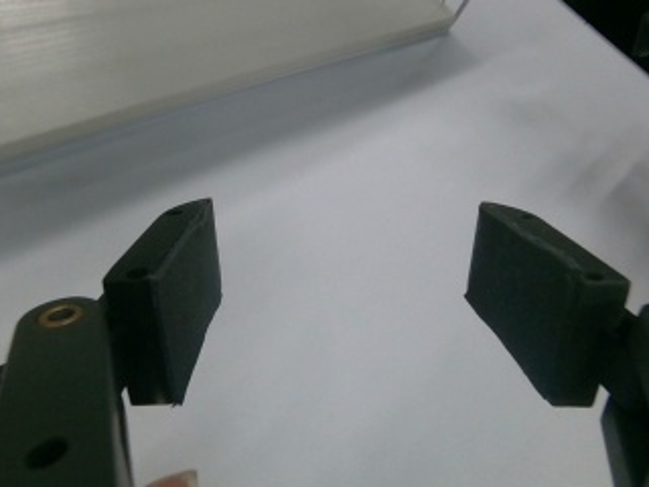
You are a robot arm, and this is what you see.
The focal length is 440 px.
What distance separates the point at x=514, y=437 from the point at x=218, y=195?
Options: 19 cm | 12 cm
19 cm
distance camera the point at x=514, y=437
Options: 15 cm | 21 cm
21 cm
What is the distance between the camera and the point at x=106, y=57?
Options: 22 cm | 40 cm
22 cm
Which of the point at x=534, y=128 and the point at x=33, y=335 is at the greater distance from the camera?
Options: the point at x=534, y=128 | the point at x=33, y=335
the point at x=534, y=128
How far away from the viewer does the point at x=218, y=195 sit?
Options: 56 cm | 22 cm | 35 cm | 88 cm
22 cm
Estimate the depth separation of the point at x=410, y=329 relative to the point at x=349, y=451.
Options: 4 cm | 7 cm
4 cm
